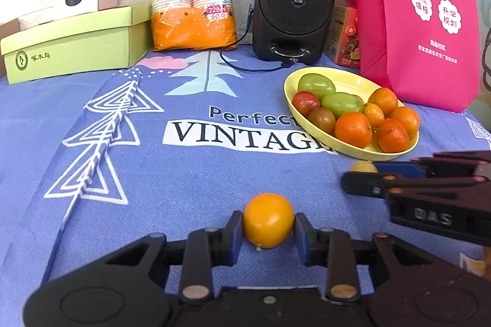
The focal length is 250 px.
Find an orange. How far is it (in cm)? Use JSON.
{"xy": [269, 217], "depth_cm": 14.0}
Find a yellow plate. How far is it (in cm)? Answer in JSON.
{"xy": [346, 82], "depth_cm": 37.0}
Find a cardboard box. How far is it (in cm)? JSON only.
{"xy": [107, 39], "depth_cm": 28.4}
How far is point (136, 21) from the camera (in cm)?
29.7
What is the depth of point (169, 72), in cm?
32.8
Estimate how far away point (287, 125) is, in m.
0.274
